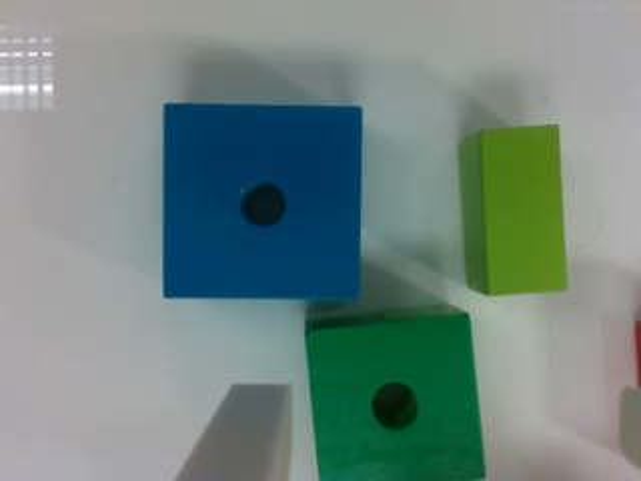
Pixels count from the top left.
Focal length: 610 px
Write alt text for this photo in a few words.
Blue and green blocks on a white surface
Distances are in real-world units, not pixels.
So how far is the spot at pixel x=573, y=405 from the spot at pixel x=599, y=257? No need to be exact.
61mm.
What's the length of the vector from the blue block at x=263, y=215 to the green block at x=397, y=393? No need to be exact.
90mm.
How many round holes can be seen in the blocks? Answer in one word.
Two
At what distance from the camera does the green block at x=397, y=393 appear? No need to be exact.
247mm.
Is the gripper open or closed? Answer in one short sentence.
The gripper is open.
